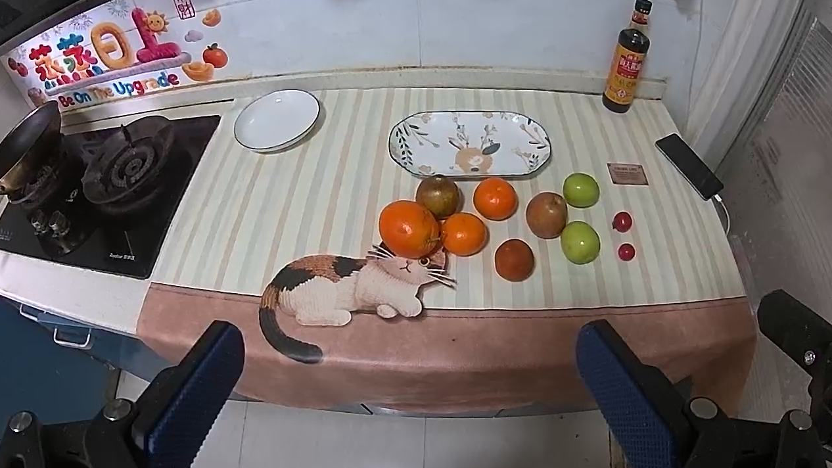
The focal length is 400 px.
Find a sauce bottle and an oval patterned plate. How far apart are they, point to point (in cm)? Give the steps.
Sauce bottle: at (634, 43), depth ≈ 62.0 cm
Oval patterned plate: at (462, 144), depth ≈ 69.6 cm
Difference across the image ≈ 37.5 cm
Depth difference = 69.6 - 62.0 = 7.6 cm
Total distance = √(difference across the image² + depth difference²) = √(37.5² + 7.6²) = 38.3 cm
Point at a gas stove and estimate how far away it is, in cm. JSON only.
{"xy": [101, 204], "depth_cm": 63.0}
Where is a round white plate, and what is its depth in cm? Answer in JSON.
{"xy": [276, 120], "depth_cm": 76.9}
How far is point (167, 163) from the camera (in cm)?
72.7
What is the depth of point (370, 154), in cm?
70.4
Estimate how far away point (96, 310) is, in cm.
53.1
